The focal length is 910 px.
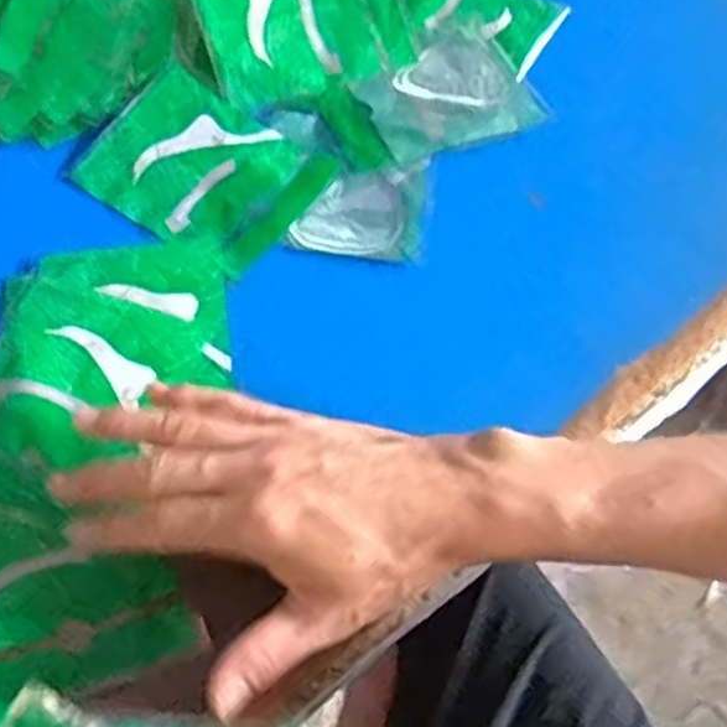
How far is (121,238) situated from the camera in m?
0.508

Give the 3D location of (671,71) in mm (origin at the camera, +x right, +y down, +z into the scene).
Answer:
(195, -185, 619)

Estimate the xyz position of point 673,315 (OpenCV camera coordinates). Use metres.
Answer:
(0.167, -0.025, 0.515)

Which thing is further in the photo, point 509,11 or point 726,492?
point 509,11

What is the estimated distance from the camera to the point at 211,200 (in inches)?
20.99

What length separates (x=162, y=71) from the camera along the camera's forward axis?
559 millimetres

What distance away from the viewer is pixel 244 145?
1.809ft

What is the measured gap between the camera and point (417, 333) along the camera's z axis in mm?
496

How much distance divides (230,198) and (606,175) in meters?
0.226

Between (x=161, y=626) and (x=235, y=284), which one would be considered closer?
(x=161, y=626)

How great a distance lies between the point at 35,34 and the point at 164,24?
77 mm

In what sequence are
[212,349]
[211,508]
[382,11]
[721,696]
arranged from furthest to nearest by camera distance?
[721,696] → [382,11] → [212,349] → [211,508]

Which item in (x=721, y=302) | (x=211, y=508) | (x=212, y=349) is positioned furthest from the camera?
(x=721, y=302)

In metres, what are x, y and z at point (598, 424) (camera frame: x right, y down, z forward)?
(0.120, 0.032, 0.478)

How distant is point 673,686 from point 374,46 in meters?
0.893

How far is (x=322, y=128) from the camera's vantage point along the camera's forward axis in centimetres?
57.6

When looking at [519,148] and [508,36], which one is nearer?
[519,148]

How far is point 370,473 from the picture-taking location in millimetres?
369

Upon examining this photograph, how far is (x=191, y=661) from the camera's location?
1.249 ft

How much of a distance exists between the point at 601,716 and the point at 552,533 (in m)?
0.307

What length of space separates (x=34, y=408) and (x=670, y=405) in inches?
13.61

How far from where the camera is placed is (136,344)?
18.26 inches

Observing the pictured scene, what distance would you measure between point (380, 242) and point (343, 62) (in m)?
0.139
